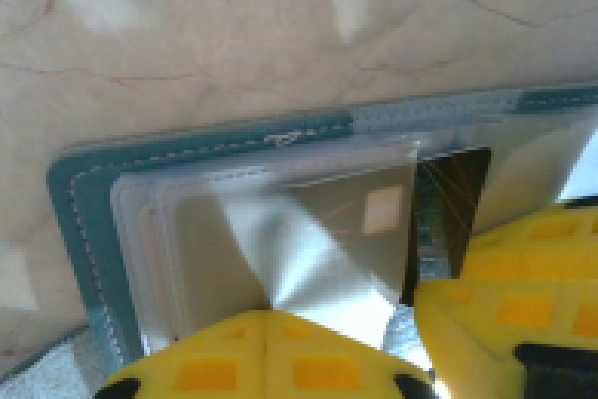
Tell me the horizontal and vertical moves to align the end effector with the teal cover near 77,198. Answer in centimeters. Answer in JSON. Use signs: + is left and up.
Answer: {"left_cm": 3.3, "up_cm": 3.8}
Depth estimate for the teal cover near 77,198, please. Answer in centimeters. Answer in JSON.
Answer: {"estimate_cm": 7.0}
